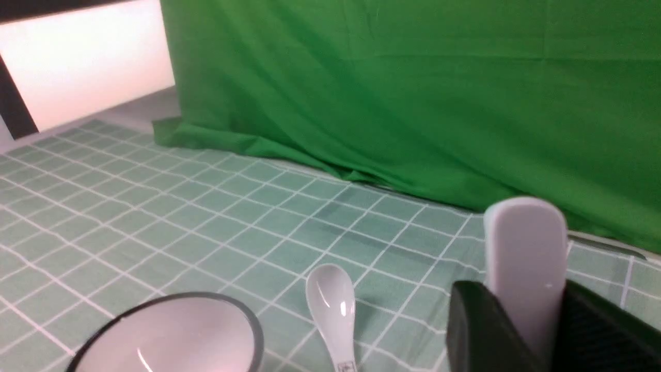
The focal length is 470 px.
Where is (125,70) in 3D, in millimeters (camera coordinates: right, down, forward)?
(-571, -332, 1256)

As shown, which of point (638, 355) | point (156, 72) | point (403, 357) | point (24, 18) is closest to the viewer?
point (638, 355)

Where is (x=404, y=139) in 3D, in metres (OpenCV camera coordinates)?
(0.070, -0.060, 0.509)

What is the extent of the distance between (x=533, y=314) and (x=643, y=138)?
346 mm

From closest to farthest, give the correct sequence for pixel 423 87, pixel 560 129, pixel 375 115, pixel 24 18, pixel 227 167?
1. pixel 560 129
2. pixel 423 87
3. pixel 375 115
4. pixel 227 167
5. pixel 24 18

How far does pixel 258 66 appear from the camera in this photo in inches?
23.24

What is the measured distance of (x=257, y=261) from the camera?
1.418ft

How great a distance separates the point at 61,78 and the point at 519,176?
117.7 cm

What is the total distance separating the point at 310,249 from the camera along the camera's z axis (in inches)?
17.43

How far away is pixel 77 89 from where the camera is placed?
3.981ft

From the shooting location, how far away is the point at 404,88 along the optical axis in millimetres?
482

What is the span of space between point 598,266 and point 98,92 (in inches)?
49.17

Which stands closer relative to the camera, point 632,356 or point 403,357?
point 632,356

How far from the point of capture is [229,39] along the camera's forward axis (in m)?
0.599

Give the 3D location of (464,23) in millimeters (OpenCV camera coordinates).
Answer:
(112, -154, 422)

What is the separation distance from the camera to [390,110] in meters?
0.503

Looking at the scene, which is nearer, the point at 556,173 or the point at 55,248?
the point at 556,173

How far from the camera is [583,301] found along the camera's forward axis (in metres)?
0.099

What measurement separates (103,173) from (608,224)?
23.09 inches

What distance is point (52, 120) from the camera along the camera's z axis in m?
1.208

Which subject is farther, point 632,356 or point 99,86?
point 99,86

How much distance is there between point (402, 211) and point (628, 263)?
0.204 m
